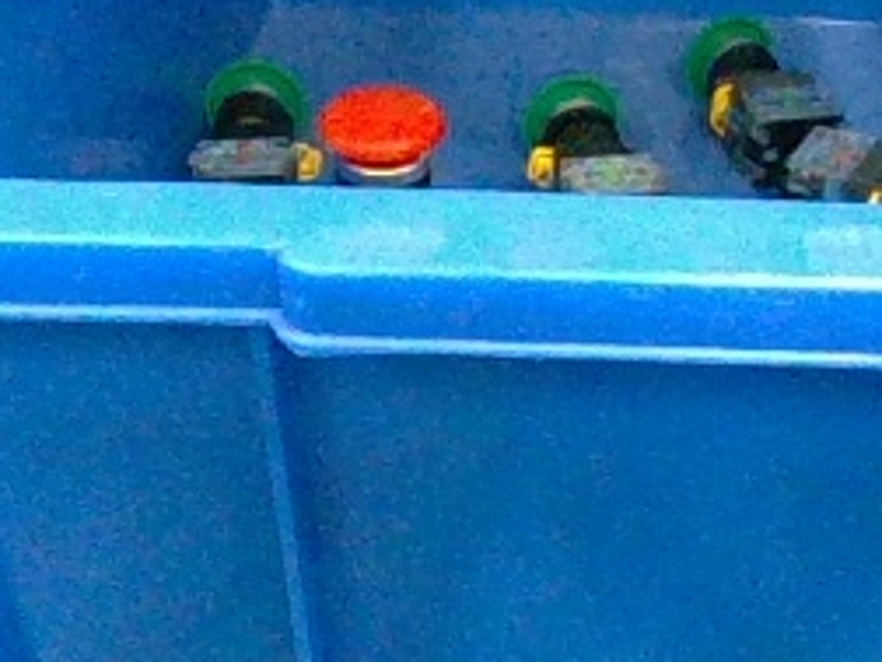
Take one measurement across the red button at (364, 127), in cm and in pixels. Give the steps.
True size ≈ 4.5 cm
Edges: (320, 127), (446, 127)
Size in pixels = 446 - 320 = 126 px
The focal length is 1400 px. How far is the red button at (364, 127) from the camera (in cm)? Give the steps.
Distance = focal length * true size / size in pixels = 1400 * 4.5 / 126 = 50.0 cm
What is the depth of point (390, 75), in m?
0.592
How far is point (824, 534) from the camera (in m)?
0.238
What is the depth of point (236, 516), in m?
0.243
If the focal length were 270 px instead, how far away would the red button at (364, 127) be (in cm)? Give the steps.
Distance = focal length * true size / size in pixels = 270 * 4.5 / 126 = 9.6 cm
